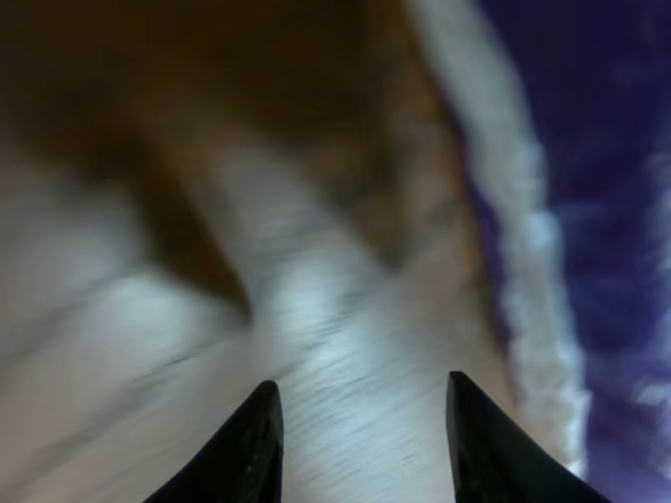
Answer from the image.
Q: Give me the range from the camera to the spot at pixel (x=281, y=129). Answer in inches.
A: Looks like 3.3 in.
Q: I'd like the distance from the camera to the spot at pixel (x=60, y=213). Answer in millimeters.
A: The camera is 82 mm from the spot at pixel (x=60, y=213).
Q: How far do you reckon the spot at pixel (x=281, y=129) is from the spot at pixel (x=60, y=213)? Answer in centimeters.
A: About 4.2 cm apart.
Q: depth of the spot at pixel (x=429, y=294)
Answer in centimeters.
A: Looks like 11.6 cm.
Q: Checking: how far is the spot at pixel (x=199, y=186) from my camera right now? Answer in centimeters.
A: Approximately 8.5 cm.
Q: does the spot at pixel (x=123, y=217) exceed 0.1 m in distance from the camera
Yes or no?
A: No.
